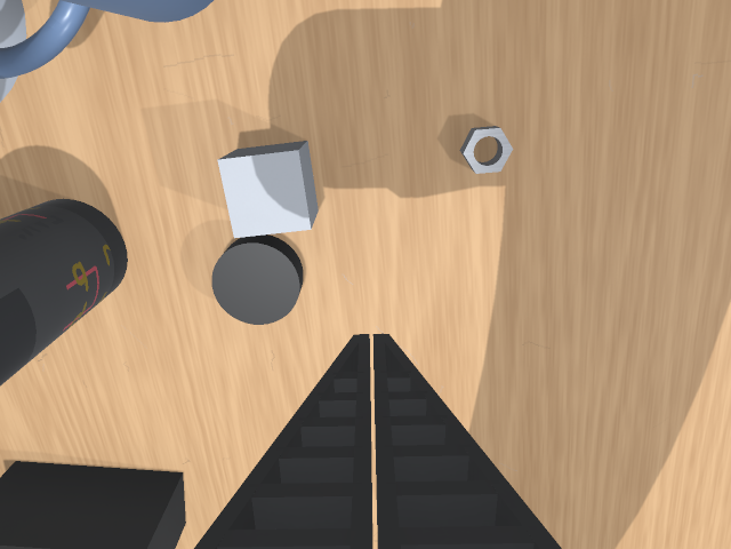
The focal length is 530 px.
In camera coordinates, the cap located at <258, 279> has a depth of 10.0 inches.
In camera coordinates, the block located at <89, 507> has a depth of 11.2 inches.
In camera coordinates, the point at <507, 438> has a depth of 11.9 inches.
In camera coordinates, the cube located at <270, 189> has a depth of 8.7 inches.
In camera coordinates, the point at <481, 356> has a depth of 11.2 inches.
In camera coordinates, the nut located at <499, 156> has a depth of 9.4 inches.
